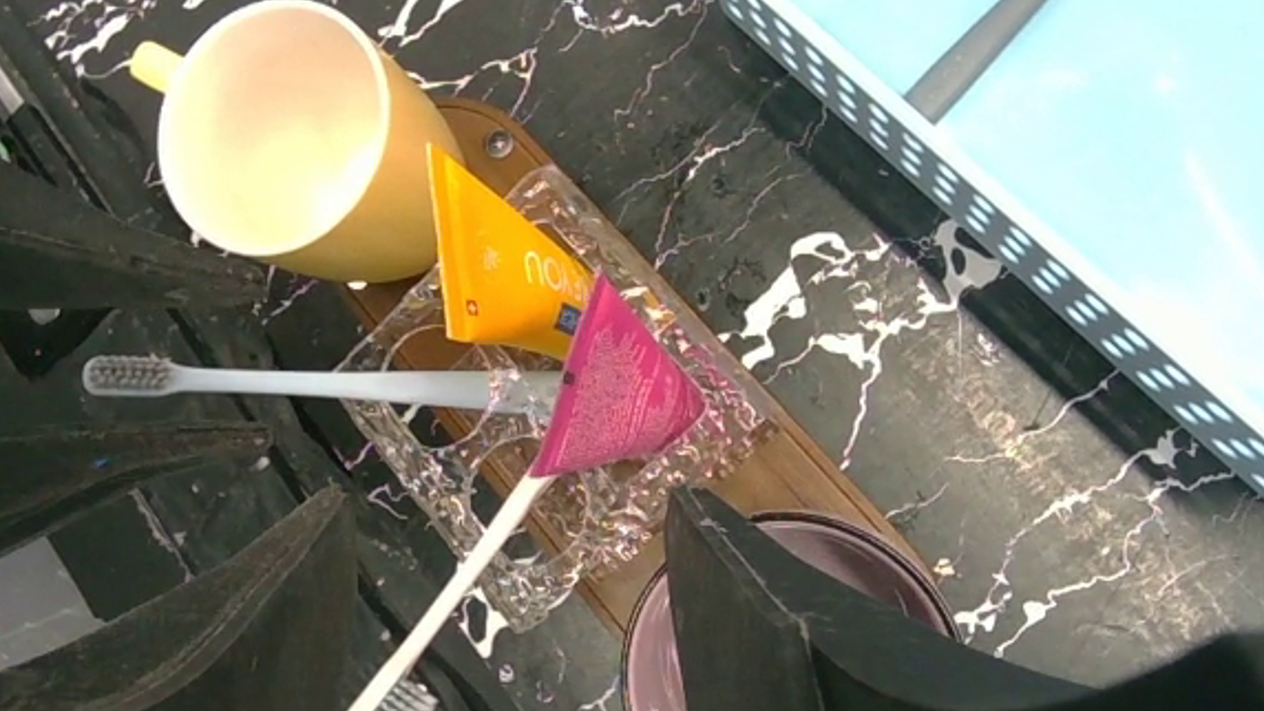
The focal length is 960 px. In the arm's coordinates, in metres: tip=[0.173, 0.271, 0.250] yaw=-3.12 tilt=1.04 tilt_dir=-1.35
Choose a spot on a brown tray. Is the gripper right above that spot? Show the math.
Brown tray: at (787, 480)
Where the gripper would land: (638, 501)
Gap right in the picture ≈ 0.037 m
Gap up in the picture ≈ 0.008 m
Picture right, in the arm's axes = (cos(yaw), sin(yaw)) = (cos(-3.12), sin(-3.12)) = (-1.000, -0.022)
Picture up, in the arm's axes = (-sin(yaw), cos(yaw)) = (0.022, -1.000)
Move = gap right × picture right + gap up × picture up = 0.037 × (-1.000, -0.022) + 0.008 × (0.022, -1.000) = (-0.037, -0.009) m
Target = tip + move = (0.173, 0.271) + (-0.037, -0.009) = (0.136, 0.262) m
Distance to move = √((-0.037)² + (-0.009)²) = 0.038 m
Lined up (within 0.02 m)? 0.038 ≥ 0.02, so no
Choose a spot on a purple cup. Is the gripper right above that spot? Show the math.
Purple cup: at (825, 537)
Where the gripper would land: (638, 501)
Gap right in the picture ≈ 0.050 m
Gap up in the picture ≈ -0.010 m
Picture right, in the arm's axes = (cos(yaw), sin(yaw)) = (cos(-3.12), sin(-3.12)) = (-1.000, -0.022)
Picture up, in the arm's axes = (-sin(yaw), cos(yaw)) = (0.022, -1.000)
Move = gap right × picture right + gap up × picture up = 0.050 × (-1.000, -0.022) + (-0.010) × (0.022, -1.000) = (-0.050, 0.009) m
Target = tip + move = (0.173, 0.271) + (-0.050, 0.009) = (0.123, 0.280) m
Distance to move = √((-0.050)² + 0.009²) = 0.051 m
Lined up (within 0.02 m)? 0.051 ≥ 0.02, so no
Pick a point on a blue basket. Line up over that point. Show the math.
Blue basket: at (1183, 144)
Where the gripper would land: (638, 501)
Gap right in the picture ≈ 0.173 m
Gap up in the picture ≈ 0.121 m
Picture right, in the arm's axes = (cos(yaw), sin(yaw)) = (cos(-3.12), sin(-3.12)) = (-1.000, -0.022)
Picture up, in the arm's axes = (-sin(yaw), cos(yaw)) = (0.022, -1.000)
Move = gap right × picture right + gap up × picture up = 0.173 × (-1.000, -0.022) + 0.121 × (0.022, -1.000) = (-0.170, -0.125) m
Target = tip + move = (0.173, 0.271) + (-0.170, -0.125) = (0.003, 0.146) m
Distance to move = √((-0.170)² + (-0.125)²) = 0.211 m
Lined up before the move (within 0.02 m)? 0.211 ≥ 0.02, so no
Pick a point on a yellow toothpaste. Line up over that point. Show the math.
Yellow toothpaste: at (513, 281)
Where the gripper would land: (638, 501)
Gap right in the picture ≈ -0.022 m
Gap up in the picture ≈ 0.054 m
Picture right, in the arm's axes = (cos(yaw), sin(yaw)) = (cos(-3.12), sin(-3.12)) = (-1.000, -0.022)
Picture up, in the arm's axes = (-sin(yaw), cos(yaw)) = (0.022, -1.000)
Move = gap right × picture right + gap up × picture up = -0.022 × (-1.000, -0.022) + 0.054 × (0.022, -1.000) = (0.023, -0.054) m
Target = tip + move = (0.173, 0.271) + (0.023, -0.054) = (0.196, 0.217) m
Distance to move = √(0.023² + (-0.054)²) = 0.059 m
Lined up before the move (within 0.02 m)? 0.059 ≥ 0.02, so no
